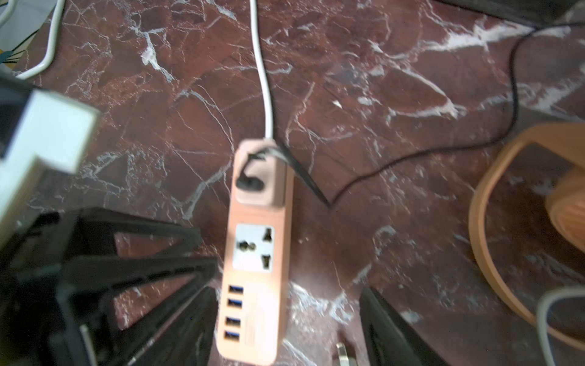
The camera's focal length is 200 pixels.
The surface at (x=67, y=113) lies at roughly 9.2 centimeters from the camera.
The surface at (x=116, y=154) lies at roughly 25.0 centimeters from the camera.
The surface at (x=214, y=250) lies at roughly 20.6 centimeters from the camera.
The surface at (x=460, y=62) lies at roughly 19.0 centimeters from the camera.
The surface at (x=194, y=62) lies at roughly 25.0 centimeters from the camera.
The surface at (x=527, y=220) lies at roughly 16.0 centimeters from the camera.
